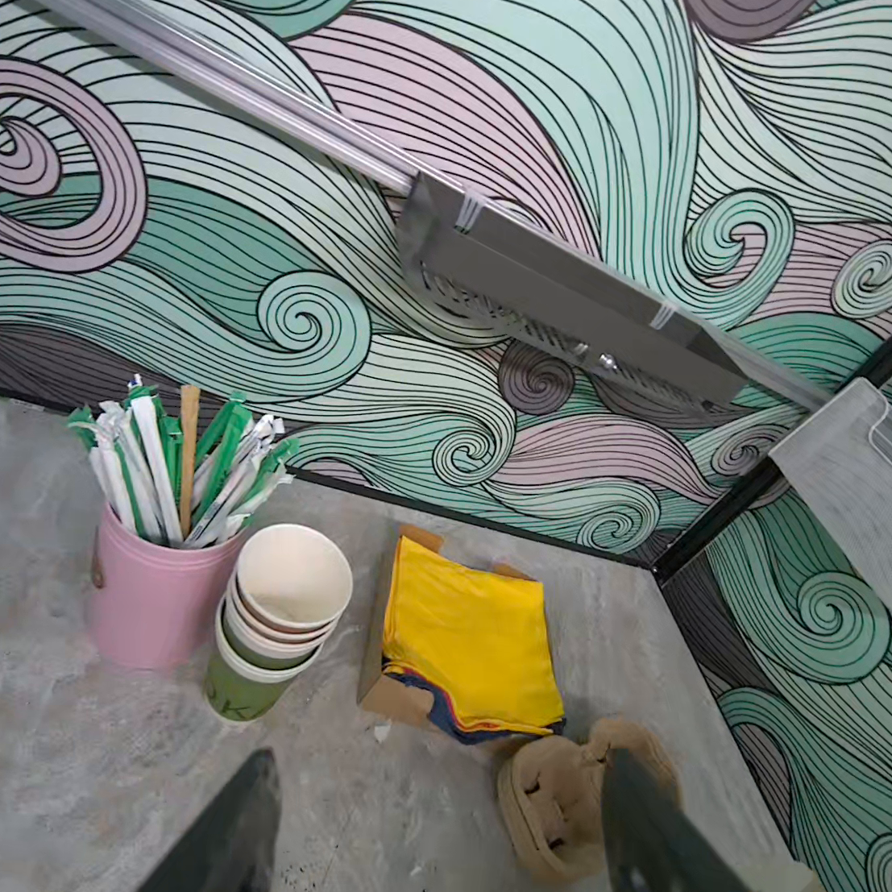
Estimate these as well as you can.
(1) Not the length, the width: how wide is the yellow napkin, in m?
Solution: around 0.208 m
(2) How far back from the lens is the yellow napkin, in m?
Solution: around 0.624 m
